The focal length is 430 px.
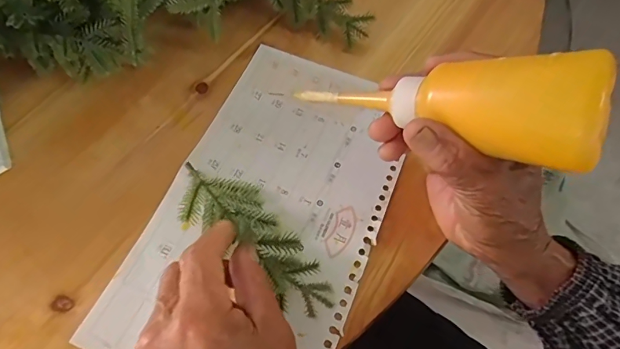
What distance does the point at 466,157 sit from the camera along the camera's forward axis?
0.718 feet

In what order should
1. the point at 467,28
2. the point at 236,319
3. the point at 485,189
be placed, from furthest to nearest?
the point at 467,28
the point at 485,189
the point at 236,319

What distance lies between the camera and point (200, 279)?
0.20 metres

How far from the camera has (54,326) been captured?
253mm

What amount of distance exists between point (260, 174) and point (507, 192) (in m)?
0.16

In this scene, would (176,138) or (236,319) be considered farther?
(176,138)

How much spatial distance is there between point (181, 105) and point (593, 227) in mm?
1045

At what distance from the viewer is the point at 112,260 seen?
0.28 m

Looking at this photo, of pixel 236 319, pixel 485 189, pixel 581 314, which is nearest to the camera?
pixel 236 319

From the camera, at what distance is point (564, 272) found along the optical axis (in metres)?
0.26

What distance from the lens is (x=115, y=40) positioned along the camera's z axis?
1.012 feet

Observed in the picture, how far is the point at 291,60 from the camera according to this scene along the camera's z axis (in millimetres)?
345

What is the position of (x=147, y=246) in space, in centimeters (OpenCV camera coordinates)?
(-10.4, 4.6, 27.7)

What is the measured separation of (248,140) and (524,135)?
183 millimetres

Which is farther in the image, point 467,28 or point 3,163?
point 467,28

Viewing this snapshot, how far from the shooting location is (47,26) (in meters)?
0.31

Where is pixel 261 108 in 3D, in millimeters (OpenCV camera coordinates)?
(-37, -50, 326)

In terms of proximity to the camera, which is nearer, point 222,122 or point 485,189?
point 485,189

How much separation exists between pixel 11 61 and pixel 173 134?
0.13 meters

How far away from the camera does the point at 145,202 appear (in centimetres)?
29.7

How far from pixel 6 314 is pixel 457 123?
0.28 m

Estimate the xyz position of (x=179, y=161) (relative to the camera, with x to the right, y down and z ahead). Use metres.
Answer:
(-0.095, -0.009, 0.313)

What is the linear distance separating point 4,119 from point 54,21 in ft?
0.26
